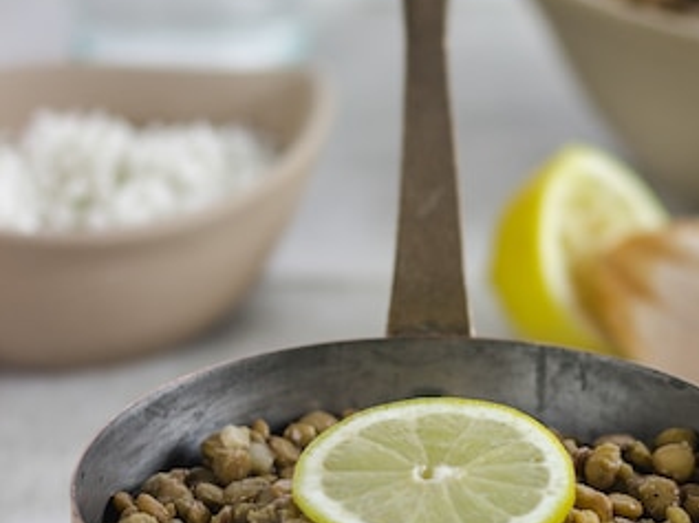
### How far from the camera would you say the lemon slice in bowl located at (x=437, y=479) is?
around 27.8 in

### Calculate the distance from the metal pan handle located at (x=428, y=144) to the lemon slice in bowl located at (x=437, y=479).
around 4.8 in

